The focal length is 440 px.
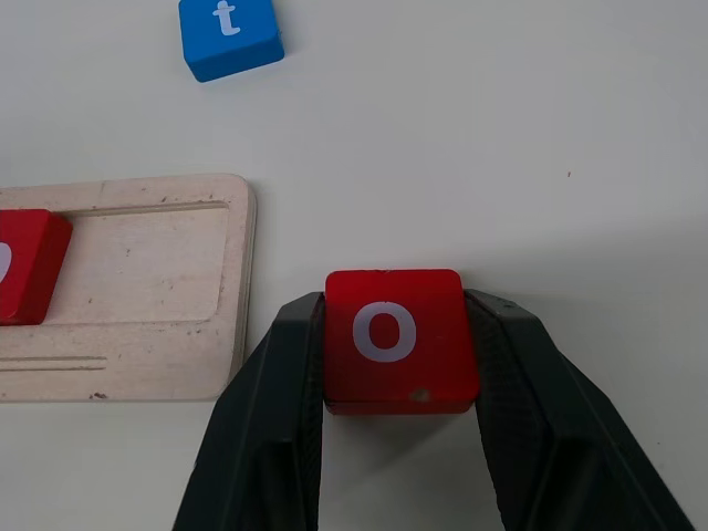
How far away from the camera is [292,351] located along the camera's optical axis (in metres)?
0.072

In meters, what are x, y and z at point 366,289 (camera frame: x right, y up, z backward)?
(0.004, -0.005, -0.097)

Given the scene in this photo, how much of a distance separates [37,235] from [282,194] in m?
0.070

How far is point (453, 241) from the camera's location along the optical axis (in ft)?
0.408

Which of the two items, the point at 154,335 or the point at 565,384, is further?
the point at 154,335

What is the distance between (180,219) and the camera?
131 mm

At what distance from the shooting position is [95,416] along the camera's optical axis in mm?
114

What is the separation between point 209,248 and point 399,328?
0.064m

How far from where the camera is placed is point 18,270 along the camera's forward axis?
117 mm

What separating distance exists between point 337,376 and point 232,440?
33 millimetres

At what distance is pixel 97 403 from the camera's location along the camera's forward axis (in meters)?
0.114

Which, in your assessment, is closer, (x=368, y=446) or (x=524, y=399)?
(x=524, y=399)

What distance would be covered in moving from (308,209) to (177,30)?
3.85 inches

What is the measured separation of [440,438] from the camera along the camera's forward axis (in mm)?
104

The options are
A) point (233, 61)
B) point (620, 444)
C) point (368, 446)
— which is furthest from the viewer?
point (233, 61)

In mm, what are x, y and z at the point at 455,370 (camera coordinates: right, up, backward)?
(22, -22, -89)

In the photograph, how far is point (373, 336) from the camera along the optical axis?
0.092m

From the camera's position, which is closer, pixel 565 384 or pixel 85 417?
pixel 565 384

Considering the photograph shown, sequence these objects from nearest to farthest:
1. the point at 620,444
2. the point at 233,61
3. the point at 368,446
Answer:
the point at 620,444, the point at 368,446, the point at 233,61

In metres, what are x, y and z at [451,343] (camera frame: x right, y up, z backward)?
(0.022, -0.016, -0.091)

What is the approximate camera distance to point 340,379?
89 mm

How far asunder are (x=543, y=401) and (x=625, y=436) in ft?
0.040

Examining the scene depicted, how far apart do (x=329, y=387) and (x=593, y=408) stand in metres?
0.047
